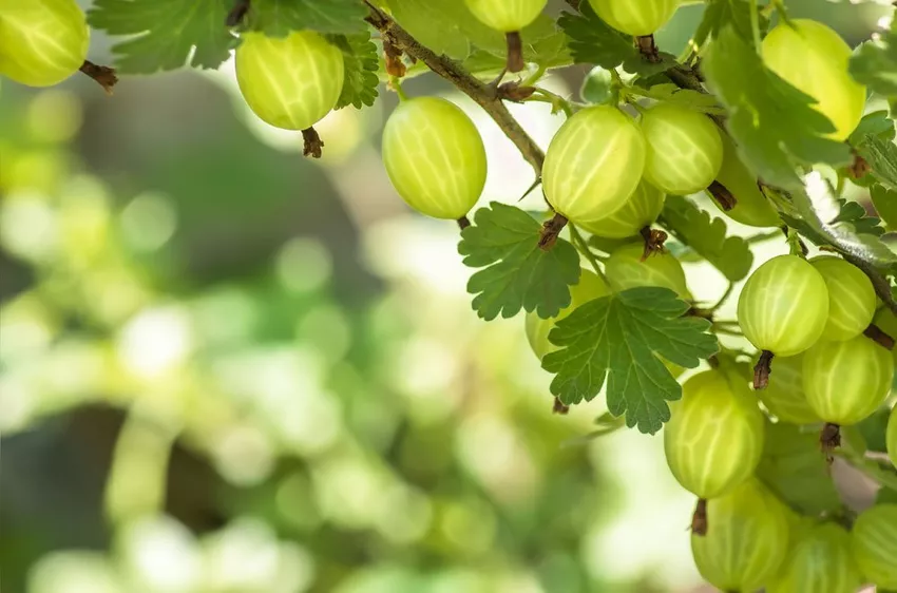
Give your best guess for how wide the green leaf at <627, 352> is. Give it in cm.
2.8
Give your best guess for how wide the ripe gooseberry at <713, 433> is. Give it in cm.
1.6
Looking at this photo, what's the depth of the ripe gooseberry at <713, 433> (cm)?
20.4
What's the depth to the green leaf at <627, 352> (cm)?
20.9
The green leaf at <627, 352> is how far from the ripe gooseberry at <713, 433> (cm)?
1.9
